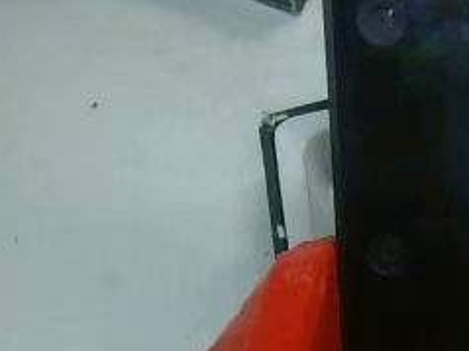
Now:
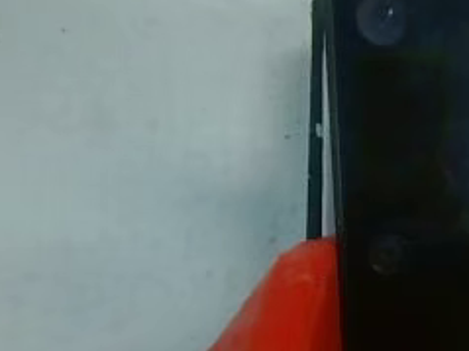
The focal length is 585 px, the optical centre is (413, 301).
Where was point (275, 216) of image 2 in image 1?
hidden
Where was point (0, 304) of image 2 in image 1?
out of view
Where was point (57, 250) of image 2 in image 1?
out of view
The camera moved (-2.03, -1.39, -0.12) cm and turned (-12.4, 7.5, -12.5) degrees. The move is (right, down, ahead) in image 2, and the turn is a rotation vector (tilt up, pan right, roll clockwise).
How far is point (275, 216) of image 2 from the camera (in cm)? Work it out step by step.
Same point in image 1: hidden, so can't triangulate
Depth by eye: about 13.7 cm
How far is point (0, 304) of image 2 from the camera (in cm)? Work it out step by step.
Same point in image 1: out of view, so can't triangulate
Depth by eye: about 13.5 cm
